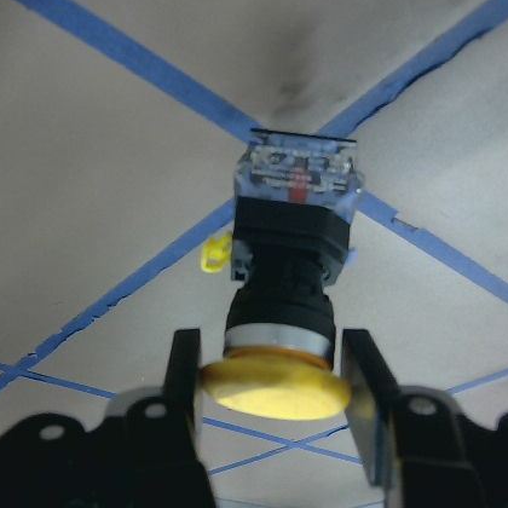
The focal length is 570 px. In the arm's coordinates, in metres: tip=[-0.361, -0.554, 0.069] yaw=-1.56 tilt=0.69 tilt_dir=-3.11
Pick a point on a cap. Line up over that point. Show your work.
Cap: pixel (272, 387)
Where the gripper would land: (273, 353)
Error right in the image ~ -0.002 m
Error up in the image ~ 0.019 m, ignoring height (the point only appears below the landing spot because of the viewpoint)
Image right, in the arm's axes = (cos(yaw), sin(yaw)) = (cos(-1.56), sin(-1.56)) = (0.011, -1.000)
Image up, in the arm's axes = (-sin(yaw), cos(yaw)) = (1.000, 0.011)
Move = error right * image right + error up * image up = -0.002 * (0.011, -1.000) + 0.019 * (1.000, 0.011) = (0.019, 0.002) m
Goal = tip + move = (-0.361, -0.554) + (0.019, 0.002) = (-0.342, -0.552) m
Length of the move = sqrt(0.019**2 + 0.002**2) = 0.019 m
Lined up before the move (within 0.02 m)? 0.019 < 0.02, so yes
